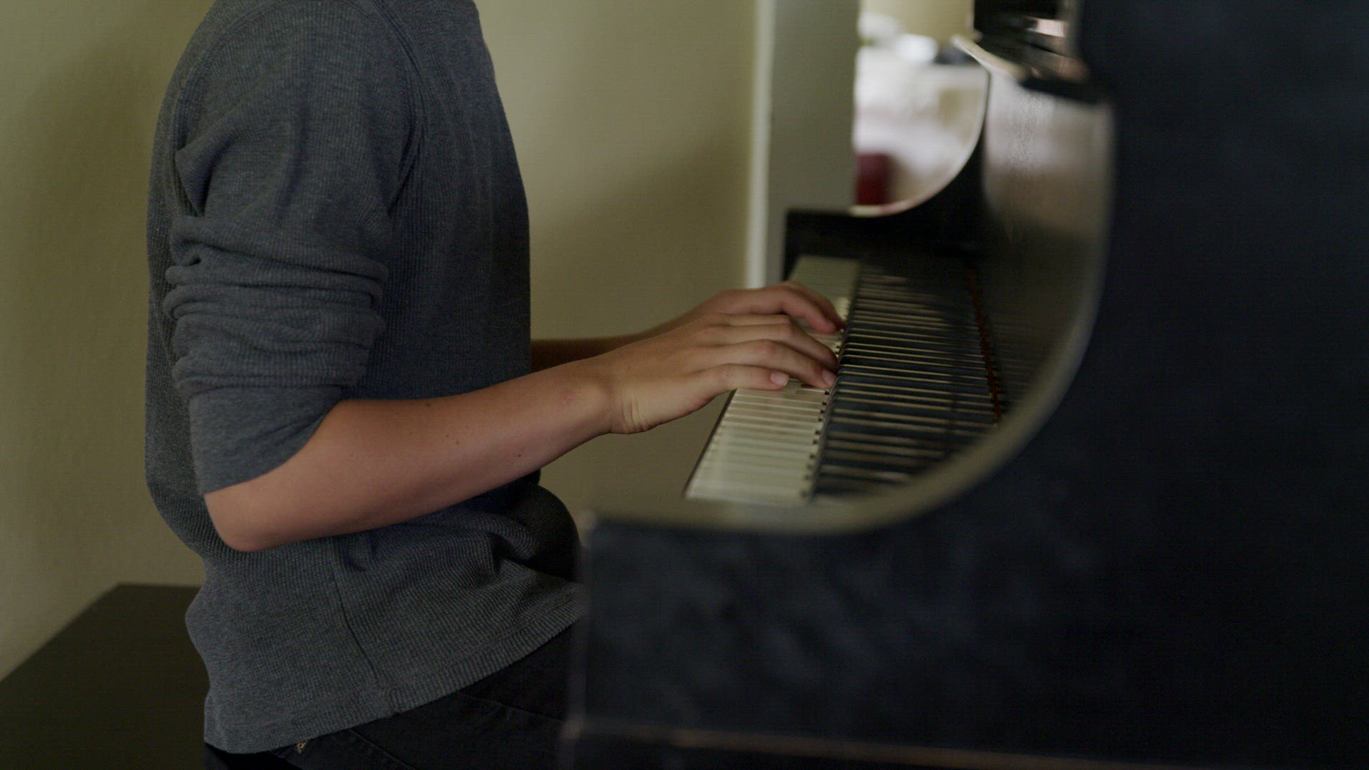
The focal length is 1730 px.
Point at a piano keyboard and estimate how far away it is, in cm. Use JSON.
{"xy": [868, 399], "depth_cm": 128.1}
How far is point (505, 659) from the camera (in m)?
1.308
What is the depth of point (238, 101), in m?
1.201
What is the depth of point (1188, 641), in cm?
92.7
